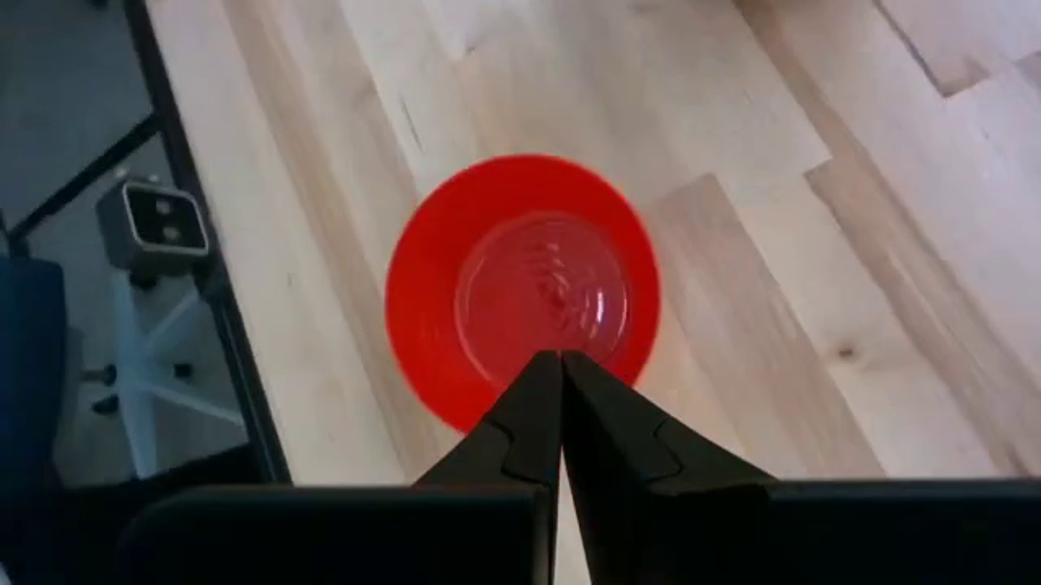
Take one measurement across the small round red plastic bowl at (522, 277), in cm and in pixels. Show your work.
Physical size ≈ 11.7 cm
Edge pixels: (386, 322), (649, 246)
Size in the image = √((649 - 386)² + (322 - 246)²) = 274 px
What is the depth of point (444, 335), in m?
0.260
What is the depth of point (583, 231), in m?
0.251
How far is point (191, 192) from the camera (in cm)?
34.7
